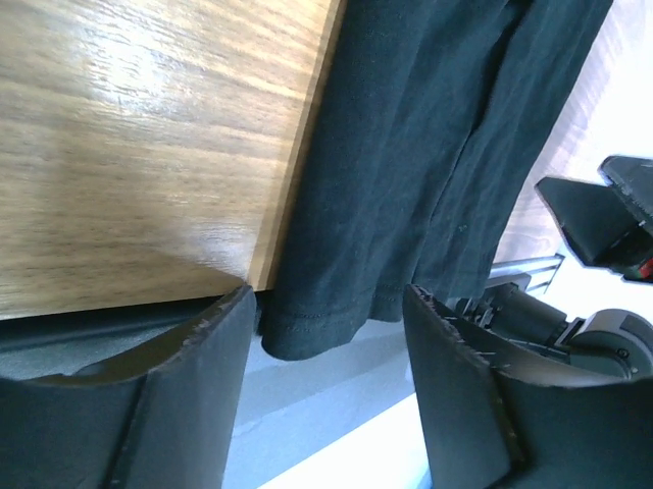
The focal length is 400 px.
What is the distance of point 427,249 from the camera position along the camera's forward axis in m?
0.220

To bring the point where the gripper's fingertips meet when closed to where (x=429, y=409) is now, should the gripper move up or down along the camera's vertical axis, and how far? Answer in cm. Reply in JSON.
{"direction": "down", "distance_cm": 2.9}

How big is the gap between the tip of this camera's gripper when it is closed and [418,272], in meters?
0.092

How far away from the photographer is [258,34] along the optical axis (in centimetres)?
10.2

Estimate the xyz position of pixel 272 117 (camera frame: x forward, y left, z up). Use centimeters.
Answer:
(11.7, 1.6, 3.9)

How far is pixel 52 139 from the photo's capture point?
0.078 m

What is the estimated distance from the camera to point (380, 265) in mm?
201

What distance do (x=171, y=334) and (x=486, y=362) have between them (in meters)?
0.071

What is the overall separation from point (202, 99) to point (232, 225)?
39mm

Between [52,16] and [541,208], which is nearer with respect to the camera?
[52,16]

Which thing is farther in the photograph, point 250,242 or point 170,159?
point 250,242

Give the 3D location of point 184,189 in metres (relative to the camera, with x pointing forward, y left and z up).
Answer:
(0.105, 0.038, 0.015)

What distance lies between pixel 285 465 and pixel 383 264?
0.432 feet

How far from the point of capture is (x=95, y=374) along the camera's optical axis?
69 mm

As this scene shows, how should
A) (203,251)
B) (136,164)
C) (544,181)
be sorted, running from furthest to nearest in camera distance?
(544,181) → (203,251) → (136,164)

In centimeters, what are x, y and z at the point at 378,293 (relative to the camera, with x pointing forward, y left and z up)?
(21.2, -2.8, -2.5)

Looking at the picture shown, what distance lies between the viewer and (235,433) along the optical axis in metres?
0.176

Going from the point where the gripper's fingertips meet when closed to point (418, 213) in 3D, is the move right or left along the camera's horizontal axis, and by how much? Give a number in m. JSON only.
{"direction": "right", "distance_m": 0.050}

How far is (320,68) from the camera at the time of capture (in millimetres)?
122

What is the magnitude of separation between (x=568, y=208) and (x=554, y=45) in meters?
0.123

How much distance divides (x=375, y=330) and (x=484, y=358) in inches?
6.32

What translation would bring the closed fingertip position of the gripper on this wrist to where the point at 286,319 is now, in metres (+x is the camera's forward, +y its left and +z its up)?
(0.007, 0.014, -0.011)

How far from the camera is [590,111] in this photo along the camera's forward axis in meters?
0.365

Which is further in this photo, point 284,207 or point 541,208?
point 541,208

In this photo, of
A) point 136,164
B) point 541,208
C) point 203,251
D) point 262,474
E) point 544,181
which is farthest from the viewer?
point 541,208

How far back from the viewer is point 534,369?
0.070 meters

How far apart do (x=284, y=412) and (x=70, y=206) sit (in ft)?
0.495
